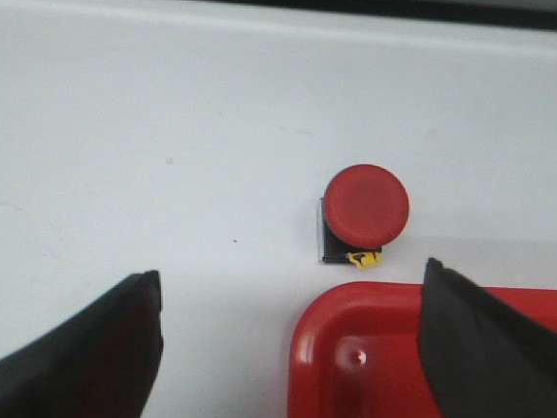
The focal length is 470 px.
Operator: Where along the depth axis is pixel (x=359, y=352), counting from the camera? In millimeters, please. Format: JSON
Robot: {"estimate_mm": 262}
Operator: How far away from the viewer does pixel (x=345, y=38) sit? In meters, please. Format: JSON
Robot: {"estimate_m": 0.318}
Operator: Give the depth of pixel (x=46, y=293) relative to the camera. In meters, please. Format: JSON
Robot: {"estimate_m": 0.265}
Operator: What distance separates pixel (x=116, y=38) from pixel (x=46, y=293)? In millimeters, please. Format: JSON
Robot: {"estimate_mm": 163}
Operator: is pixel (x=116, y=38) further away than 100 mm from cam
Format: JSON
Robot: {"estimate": true}
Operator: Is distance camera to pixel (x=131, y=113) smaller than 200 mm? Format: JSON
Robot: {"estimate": false}
